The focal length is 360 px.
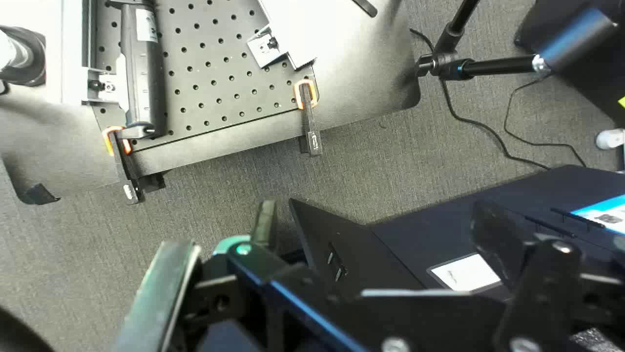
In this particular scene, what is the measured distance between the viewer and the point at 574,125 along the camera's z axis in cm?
146.6

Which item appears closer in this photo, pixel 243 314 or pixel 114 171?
pixel 243 314

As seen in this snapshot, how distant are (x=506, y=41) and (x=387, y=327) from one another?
5.151ft

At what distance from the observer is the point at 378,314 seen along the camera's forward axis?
8.0 centimetres

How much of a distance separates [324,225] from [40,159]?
73.1cm

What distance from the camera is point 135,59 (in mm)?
452

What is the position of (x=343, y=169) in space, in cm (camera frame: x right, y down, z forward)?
(11.5, -2.8, 137.1)

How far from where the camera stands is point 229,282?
111 millimetres

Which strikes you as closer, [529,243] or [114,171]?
[529,243]

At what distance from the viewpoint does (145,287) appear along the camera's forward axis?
0.322 ft

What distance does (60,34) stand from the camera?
0.439 m

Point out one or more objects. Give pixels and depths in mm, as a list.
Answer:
- perforated black table [210, 63]: 497 mm

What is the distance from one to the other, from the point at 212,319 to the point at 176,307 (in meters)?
0.025

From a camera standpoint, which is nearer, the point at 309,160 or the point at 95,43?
the point at 95,43

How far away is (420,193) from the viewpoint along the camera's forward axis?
4.706 ft

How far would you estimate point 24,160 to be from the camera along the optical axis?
1.646 ft

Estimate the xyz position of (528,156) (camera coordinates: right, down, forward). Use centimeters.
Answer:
(88.0, -8.6, 146.6)

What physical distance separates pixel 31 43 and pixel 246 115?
0.277 m
